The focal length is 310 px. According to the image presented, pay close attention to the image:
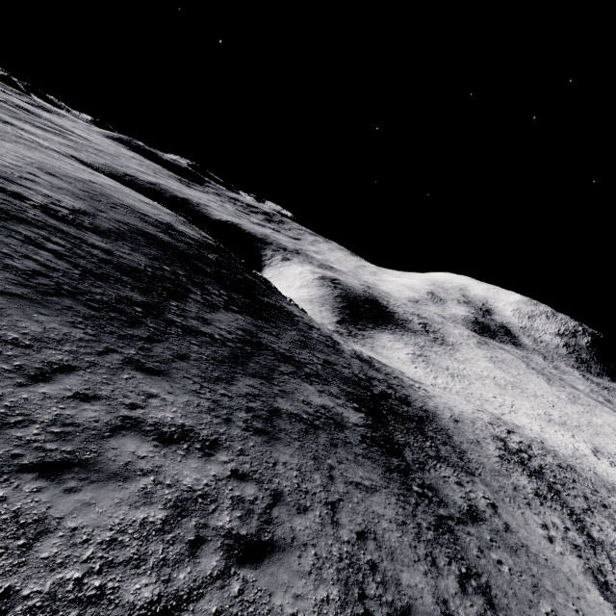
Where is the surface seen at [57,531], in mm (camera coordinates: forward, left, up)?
(4680, 3810, -3400)

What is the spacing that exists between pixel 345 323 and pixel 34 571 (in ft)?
242

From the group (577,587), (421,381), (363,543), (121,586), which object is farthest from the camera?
(421,381)

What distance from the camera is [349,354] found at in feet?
98.7

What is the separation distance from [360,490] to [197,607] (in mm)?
7480

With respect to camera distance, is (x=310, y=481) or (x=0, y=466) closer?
(x=0, y=466)

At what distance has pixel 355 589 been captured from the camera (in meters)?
7.12

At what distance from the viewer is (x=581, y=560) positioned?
17.8 m

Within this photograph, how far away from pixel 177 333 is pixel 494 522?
18.7 metres

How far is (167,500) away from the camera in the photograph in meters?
6.21

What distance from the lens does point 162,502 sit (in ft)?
19.9

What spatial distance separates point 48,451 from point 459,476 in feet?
69.8

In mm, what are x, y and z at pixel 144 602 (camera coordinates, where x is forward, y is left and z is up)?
(4551, 2410, -4345)

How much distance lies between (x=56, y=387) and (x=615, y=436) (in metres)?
85.8

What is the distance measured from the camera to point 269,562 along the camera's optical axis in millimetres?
6379

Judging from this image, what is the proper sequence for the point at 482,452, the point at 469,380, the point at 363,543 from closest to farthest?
the point at 363,543 → the point at 482,452 → the point at 469,380

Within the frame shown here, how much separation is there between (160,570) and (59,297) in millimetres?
8654

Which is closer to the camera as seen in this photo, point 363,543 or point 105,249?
point 363,543

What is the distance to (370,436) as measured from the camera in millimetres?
16359

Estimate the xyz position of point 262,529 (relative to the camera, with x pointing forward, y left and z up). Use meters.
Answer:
(7.00, 1.04, -5.04)

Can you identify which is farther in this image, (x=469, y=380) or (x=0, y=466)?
(x=469, y=380)

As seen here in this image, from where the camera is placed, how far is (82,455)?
5.95 meters

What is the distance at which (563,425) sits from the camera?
5603 cm
